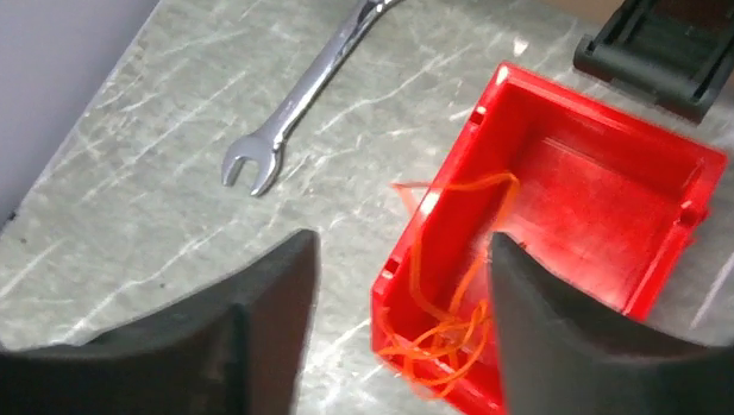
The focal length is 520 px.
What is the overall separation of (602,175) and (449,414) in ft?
0.575

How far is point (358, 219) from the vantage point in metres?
0.370

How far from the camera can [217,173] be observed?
1.403 feet

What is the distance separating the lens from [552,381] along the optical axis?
0.076m

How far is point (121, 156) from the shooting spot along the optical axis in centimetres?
47.3

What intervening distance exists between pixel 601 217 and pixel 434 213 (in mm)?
113

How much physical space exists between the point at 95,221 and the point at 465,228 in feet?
1.083

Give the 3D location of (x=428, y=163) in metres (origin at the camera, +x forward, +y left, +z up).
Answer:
(0.356, -0.043, 0.031)

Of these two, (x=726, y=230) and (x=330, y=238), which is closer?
(x=726, y=230)

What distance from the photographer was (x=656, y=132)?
0.751ft

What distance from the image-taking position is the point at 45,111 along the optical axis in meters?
0.516

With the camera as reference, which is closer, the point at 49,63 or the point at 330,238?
the point at 330,238

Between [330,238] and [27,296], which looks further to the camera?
[27,296]

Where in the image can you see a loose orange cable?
[447, 334]

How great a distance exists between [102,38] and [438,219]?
0.413m

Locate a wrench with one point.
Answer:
(313, 89)

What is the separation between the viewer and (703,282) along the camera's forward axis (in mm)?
276

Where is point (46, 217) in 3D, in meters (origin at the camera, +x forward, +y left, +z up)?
(0.494, 0.286, -0.007)

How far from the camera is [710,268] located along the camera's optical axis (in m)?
0.276
